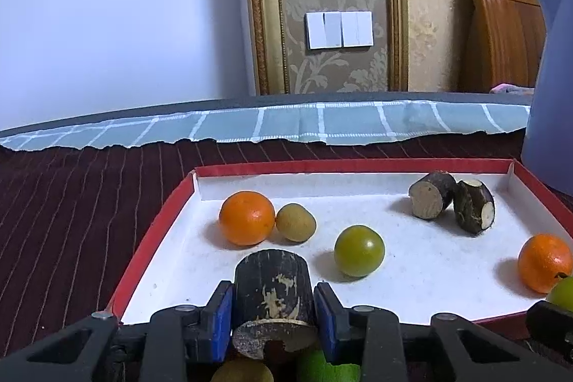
If the true camera distance of the dark sugarcane stub were mistakenly recorded as the distance of the small tan fruit seen at 296,223, would the recorded value for the small tan fruit seen at 296,223 be too high or too low?
too low
Would the lens need a shorter focus distance for the dark sugarcane stub than for the orange seen at 246,217?
yes
If the photo were rotated a quarter turn clockwise, would the red-rimmed tray seen at 156,227 end up nearer the top or bottom?
top
